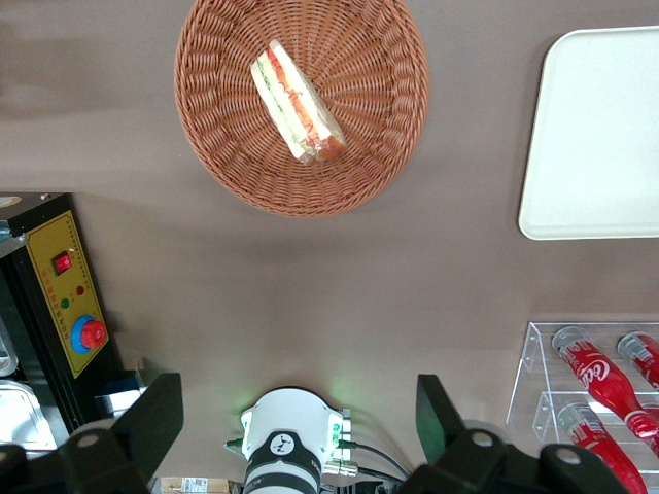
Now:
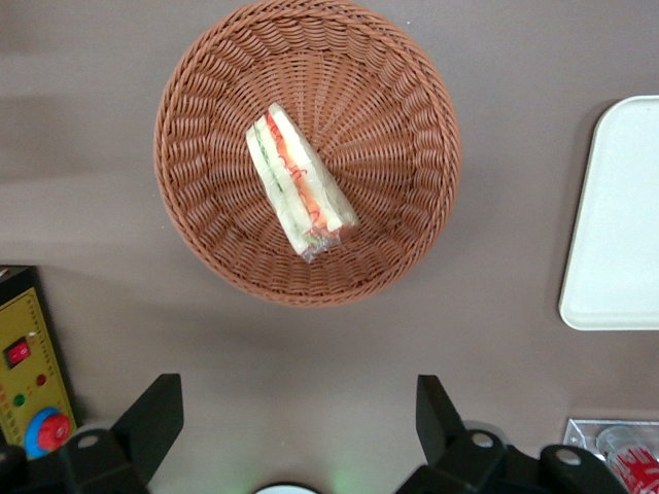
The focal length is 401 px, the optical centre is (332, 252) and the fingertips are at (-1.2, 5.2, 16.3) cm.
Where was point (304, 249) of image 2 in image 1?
[301, 154]
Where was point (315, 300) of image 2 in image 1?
[311, 211]
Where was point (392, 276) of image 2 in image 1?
[375, 188]
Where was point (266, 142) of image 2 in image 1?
[267, 72]
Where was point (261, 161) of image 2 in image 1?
[263, 88]
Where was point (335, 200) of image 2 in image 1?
[325, 118]
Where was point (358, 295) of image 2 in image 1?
[347, 206]
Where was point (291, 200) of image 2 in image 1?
[290, 116]
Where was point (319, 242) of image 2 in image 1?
[313, 148]
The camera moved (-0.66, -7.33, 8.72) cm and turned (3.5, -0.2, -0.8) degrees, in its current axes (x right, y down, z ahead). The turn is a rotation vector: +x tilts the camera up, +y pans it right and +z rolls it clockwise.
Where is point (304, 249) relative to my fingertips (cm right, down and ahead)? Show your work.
Same point in image 1: (301, 154)
Lens distortion: small
With the camera's turn undone = (301, 154) rotated by (-3.5, 0.2, 0.8) degrees = (304, 179)
Shift in y = 179 - 249 = -70 px
Pixels from centre = 179 - 252 = -73 px
Depth = (focal length * move down - pixels from centre * move ahead) / shift = (401 * (-7.33) - (-73) * 8.72) / (-70) = (-2939.33 - (-636.56)) / (-70) = -2302.77 / (-70) = 32.9 cm
Right of the camera = (x - centre x) * depth / focal length = (304 - 332) * 32.9 / 401 = -2.3 cm
Down from the camera = (y - centre y) * depth / focal length = (249 - 252) * 32.9 / 401 = -0.2 cm
From the fingertips = (right, down, depth) - fingertips = (-2.3, -0.2, 32.9) - (-1.2, 5.2, 16.3) = (-1.1, -5.4, 16.6) cm
Between the fingers? no
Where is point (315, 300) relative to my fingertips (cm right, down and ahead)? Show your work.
Same point in image 1: (311, 211)
Lens distortion: small
With the camera's turn undone = (311, 211) rotated by (-3.5, 0.2, 0.8) degrees = (313, 235)
Shift in y = 235 - 300 = -65 px
Pixels from centre = 235 - 252 = -17 px
Depth = (focal length * move down - pixels from centre * move ahead) / shift = (401 * (-7.33) - (-17) * 8.72) / (-65) = (-2939.33 - (-148.24)) / (-65) = -2791.09 / (-65) = 42.9 cm
Right of the camera = (x - centre x) * depth / focal length = (315 - 332) * 42.9 / 401 = -1.8 cm
Down from the camera = (y - centre y) * depth / focal length = (300 - 252) * 42.9 / 401 = 5.1 cm
From the fingertips = (right, down, depth) - fingertips = (-1.8, 5.1, 42.9) - (-1.2, 5.2, 16.3) = (-0.6, -0.1, 26.6) cm
Between the fingers? no
